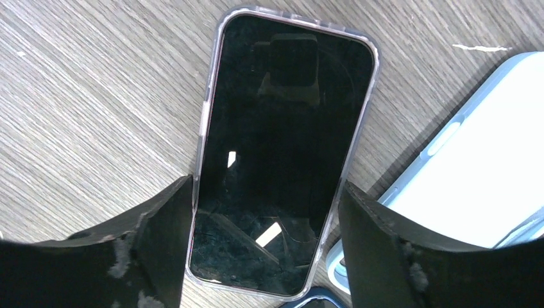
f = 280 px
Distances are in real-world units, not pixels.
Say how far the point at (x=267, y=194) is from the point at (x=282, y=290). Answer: 6.4 centimeters
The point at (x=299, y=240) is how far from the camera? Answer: 15.2 centimeters
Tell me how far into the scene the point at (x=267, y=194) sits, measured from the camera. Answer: 14.4 centimeters
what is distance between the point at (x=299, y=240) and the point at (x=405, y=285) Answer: 9.3 centimeters
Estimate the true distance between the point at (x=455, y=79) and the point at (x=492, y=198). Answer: 6.8 centimeters
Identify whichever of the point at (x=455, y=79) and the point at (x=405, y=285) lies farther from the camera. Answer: the point at (x=455, y=79)
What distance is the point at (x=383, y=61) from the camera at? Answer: 12.9 centimeters
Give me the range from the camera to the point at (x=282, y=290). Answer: 16.4 centimeters
